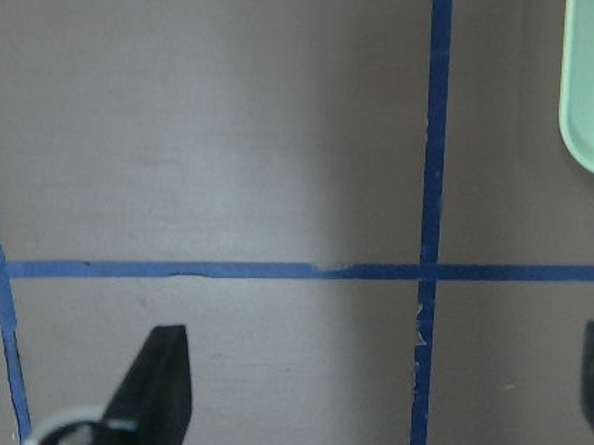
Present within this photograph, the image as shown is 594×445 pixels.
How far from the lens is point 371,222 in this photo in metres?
0.353

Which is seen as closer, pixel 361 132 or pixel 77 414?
pixel 361 132

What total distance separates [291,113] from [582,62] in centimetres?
14.8

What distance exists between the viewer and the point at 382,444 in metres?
0.401

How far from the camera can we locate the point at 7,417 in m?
0.413

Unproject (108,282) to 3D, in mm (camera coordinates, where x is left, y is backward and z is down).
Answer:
(105, -377, 33)

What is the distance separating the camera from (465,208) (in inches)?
13.64

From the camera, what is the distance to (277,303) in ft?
1.225

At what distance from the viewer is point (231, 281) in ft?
1.216

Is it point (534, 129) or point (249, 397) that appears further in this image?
point (249, 397)

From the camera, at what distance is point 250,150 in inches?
13.57

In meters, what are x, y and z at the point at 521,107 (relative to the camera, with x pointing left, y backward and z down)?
(-0.114, -0.326, -0.059)

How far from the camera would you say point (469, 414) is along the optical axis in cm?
39.0

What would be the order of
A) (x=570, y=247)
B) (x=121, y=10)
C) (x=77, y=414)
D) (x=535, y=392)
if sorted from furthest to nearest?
(x=77, y=414) > (x=535, y=392) > (x=570, y=247) > (x=121, y=10)

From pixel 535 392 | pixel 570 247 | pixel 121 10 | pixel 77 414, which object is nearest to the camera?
pixel 121 10

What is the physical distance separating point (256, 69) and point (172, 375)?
0.225 m

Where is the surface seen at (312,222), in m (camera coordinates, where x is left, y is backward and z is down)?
(-0.008, -0.356, 0.000)

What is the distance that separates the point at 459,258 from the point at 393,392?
9.1 centimetres

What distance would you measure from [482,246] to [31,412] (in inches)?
11.15

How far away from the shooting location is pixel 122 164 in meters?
0.353

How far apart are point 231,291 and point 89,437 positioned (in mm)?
268

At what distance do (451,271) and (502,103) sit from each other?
0.314ft

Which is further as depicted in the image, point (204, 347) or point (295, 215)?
point (204, 347)
